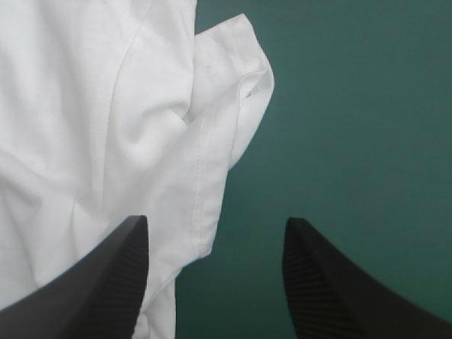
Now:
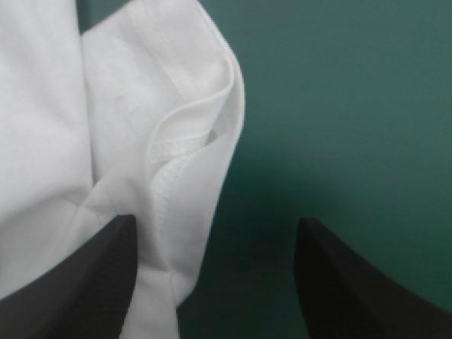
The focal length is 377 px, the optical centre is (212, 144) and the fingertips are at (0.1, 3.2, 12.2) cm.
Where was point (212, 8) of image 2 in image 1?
[260, 33]
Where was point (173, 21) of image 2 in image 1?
[240, 34]
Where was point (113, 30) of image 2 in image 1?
[211, 34]
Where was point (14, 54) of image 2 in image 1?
[167, 36]
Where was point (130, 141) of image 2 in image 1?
[211, 89]
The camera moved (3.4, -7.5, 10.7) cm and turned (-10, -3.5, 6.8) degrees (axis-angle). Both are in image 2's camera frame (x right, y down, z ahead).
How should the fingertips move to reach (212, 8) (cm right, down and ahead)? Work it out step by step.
Match in image 1: (260, 33)
Lens distortion: small
With the camera's turn undone = (260, 33) rotated by (10, 3.5, -6.8) degrees = (269, -51)
Shift in y = -51 − 8 = -59 px
Pixels from centre = -51 − 144 = -195 px
Depth = (focal length × move down − pixels from centre × move ahead) ÷ shift = (377 × (-7.5) − (-195) × 10.7) ÷ (-59) = (-2827.5 − (-2086.5)) ÷ (-59) = -741 ÷ (-59) = 12.6 cm
Right of the camera = (x − centre x) × depth ÷ focal length = (212 − 212) × 12.6 ÷ 377 = 0.0 cm
Down from the camera = (y − centre y) × depth ÷ focal length = (8 − 144) × 12.6 ÷ 377 = -4.5 cm
From the fingertips = (right, down, depth) − fingertips = (0.0, -4.5, 12.6) − (0.1, 3.2, 12.2) = (-0.1, -7.7, 0.4) cm
If I closed now, would that point be between the fingertips? no
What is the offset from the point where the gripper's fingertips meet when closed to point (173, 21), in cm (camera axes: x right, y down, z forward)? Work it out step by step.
Match in image 1: (240, 34)
Lens distortion: small
With the camera's turn undone = (240, 34) rotated by (10, 3.5, -6.8) degrees = (248, -47)
Shift in x = 248 − 173 = 75 px
Pixels from centre = 248 − 212 = 36 px
Depth = (focal length × move right − pixels from centre × move ahead) ÷ shift = (377 × 3.4 − 36 × 10.7) ÷ 75 = (1281.8 − 385.2) ÷ 75 = 896.6 ÷ 75 = 12.0 cm
Right of the camera = (x − centre x) × depth ÷ focal length = (173 − 212) × 12.0 ÷ 377 = -1.2 cm
Down from the camera = (y − centre y) × depth ÷ focal length = (21 − 144) × 12.0 ÷ 377 = -3.9 cm
From the fingertips = (right, down, depth) − fingertips = (-1.2, -3.9, 12.0) − (0.1, 3.2, 12.2) = (-1.3, -7.1, -0.2) cm
If I closed now, would that point be between the fingertips? no
